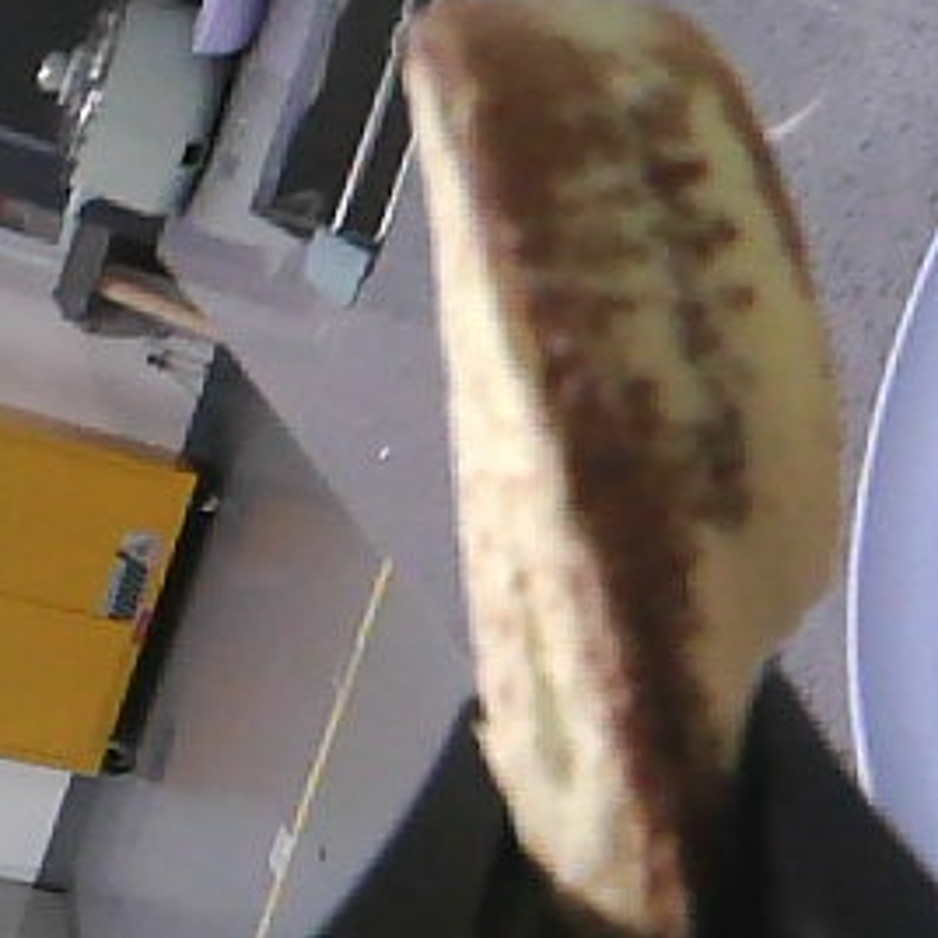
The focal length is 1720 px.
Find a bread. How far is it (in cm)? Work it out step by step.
Location: (631, 323)
Endpoints: (455, 487), (838, 442)
Span in the image = sqrt((838 - 455)^2 + (487 - 442)^2) = 386 px
True span: about 2.2 cm
Depth = focal length * true span / span in the image = 1720 * 2.2 / 386 = 9.8 cm
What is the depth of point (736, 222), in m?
0.10
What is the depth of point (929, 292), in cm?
37.1
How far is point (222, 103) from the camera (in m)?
1.84
